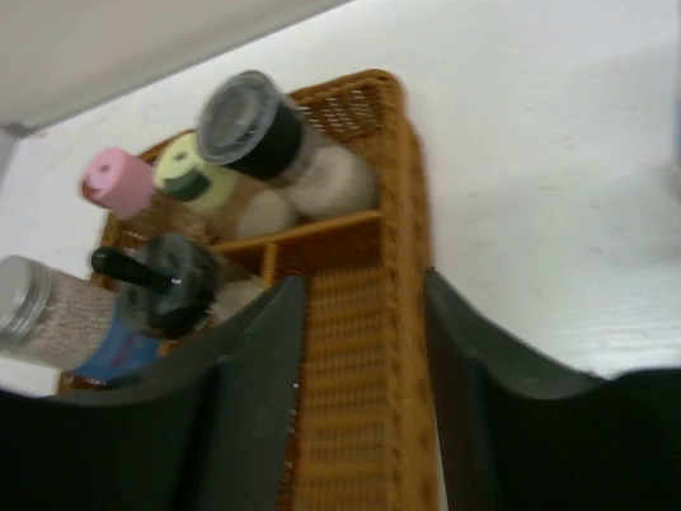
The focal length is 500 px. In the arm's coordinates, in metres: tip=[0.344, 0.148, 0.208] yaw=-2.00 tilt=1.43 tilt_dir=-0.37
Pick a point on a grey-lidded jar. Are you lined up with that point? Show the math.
Grey-lidded jar: at (253, 132)
Where the gripper would land if lowered vertically: (514, 400)
Gap right in the image ≈ -0.092 m
Gap up in the image ≈ 0.128 m
Image right, in the arm's axes = (cos(yaw), sin(yaw)) = (cos(-2.00), sin(-2.00)) = (-0.416, -0.909)
Image up, in the arm's axes = (-sin(yaw), cos(yaw)) = (0.909, -0.416)
Move = gap right × image right + gap up × image up = -0.092 × (-0.416, -0.909) + 0.128 × (0.909, -0.416) = (0.155, 0.030) m
New position = tip + move = (0.344, 0.148) + (0.155, 0.030) = (0.499, 0.178) m
Length of the move = √(0.155² + 0.030²) = 0.158 m
Lined up (within 0.02 m)? 0.158 ≥ 0.02, so no
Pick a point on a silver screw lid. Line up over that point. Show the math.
Silver screw lid: at (8, 299)
Where the gripper would land if lowered vertically: (514, 400)
Gap right in the image ≈ -0.243 m
Gap up in the image ≈ 0.051 m
Image right, in the arm's axes = (cos(yaw), sin(yaw)) = (cos(-2.00), sin(-2.00)) = (-0.416, -0.909)
Image up, in the arm's axes = (-sin(yaw), cos(yaw)) = (0.909, -0.416)
Move = gap right × image right + gap up × image up = -0.243 × (-0.416, -0.909) + 0.051 × (0.909, -0.416) = (0.147, 0.200) m
New position = tip + move = (0.344, 0.148) + (0.147, 0.200) = (0.491, 0.348) m
Length of the move = √(0.147² + 0.200²) = 0.248 m
Lined up already (within 0.02 m)? 0.248 ≥ 0.02, so no
